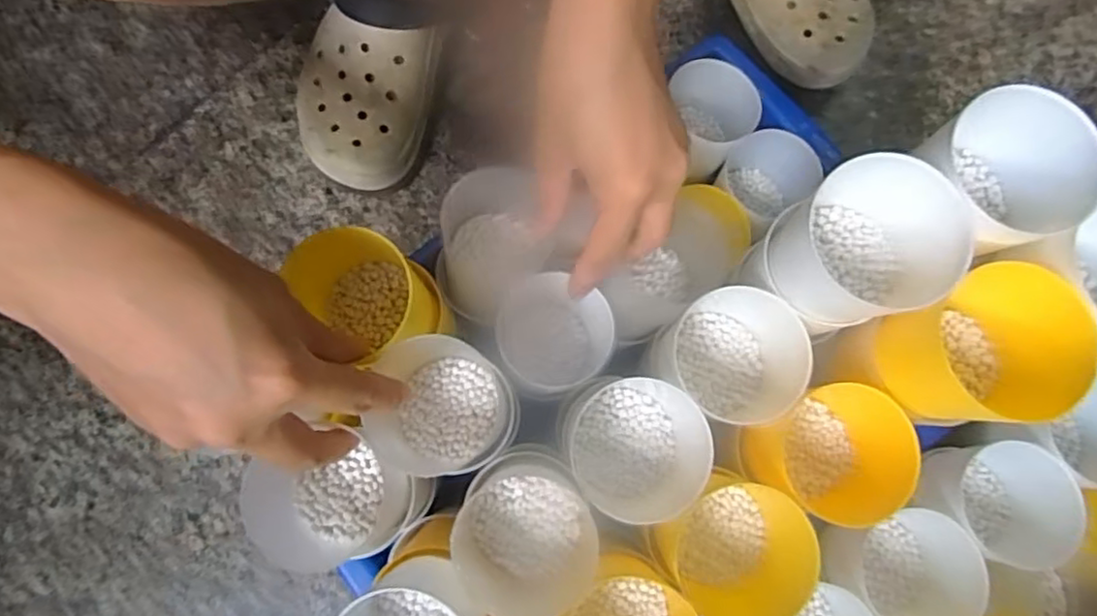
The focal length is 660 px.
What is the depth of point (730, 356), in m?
0.308
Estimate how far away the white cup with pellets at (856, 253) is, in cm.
28.5
